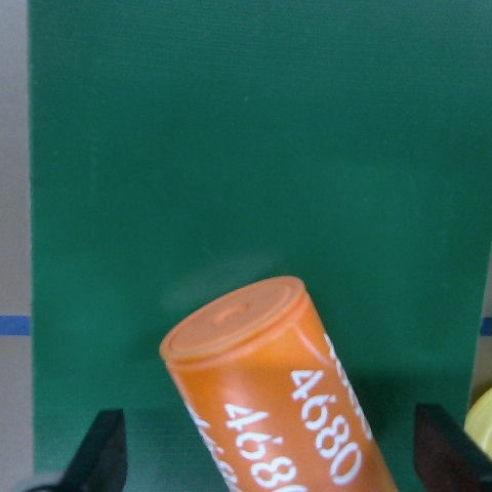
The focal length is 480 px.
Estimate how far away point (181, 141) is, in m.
0.148
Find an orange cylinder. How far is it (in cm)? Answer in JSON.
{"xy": [253, 364], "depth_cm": 12.2}
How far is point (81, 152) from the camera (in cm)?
14.6
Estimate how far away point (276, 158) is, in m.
0.150
